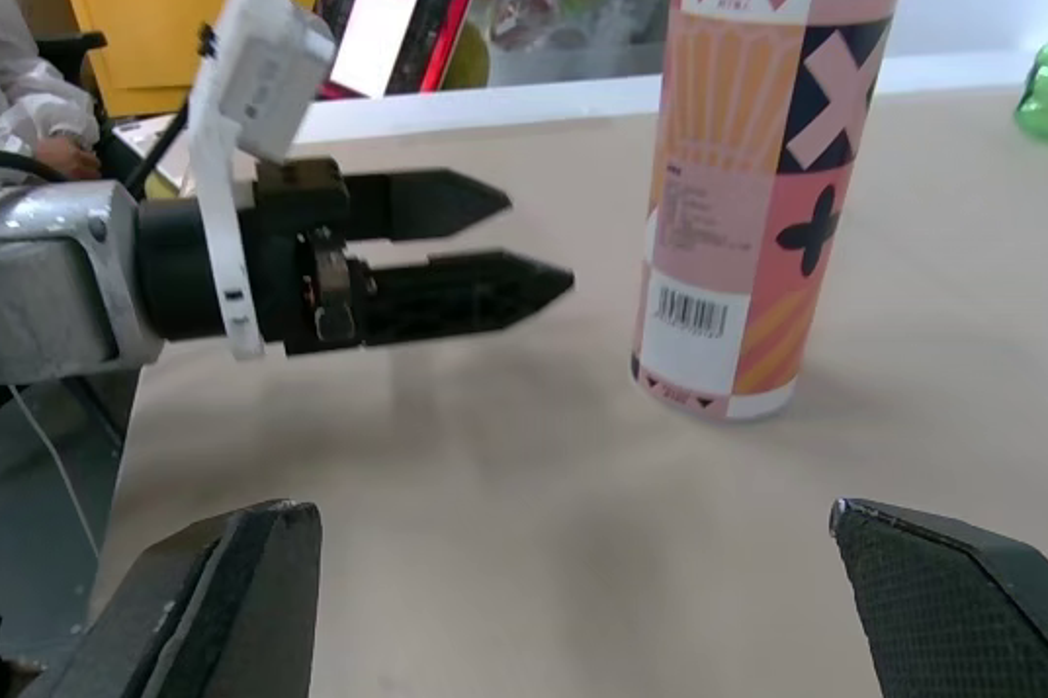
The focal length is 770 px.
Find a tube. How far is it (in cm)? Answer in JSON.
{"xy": [765, 194], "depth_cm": 24.2}
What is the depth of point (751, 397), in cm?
28.8
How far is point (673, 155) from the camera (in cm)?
25.2
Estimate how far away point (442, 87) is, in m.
0.803
